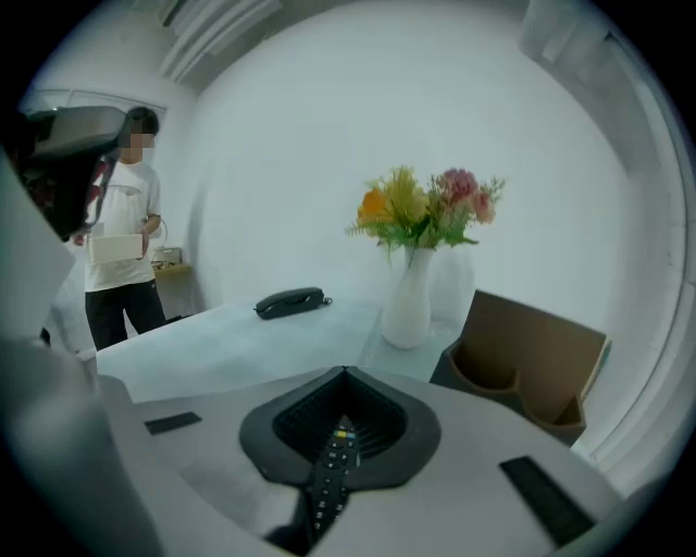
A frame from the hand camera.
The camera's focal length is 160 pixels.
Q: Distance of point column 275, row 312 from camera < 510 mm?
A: Yes.
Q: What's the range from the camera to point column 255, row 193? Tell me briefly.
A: About 644 mm from the camera.
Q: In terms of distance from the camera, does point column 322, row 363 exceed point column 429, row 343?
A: No.
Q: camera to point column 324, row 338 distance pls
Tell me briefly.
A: Somewhere near 334 mm.
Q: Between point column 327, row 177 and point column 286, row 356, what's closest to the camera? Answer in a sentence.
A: The nearer one is point column 286, row 356.
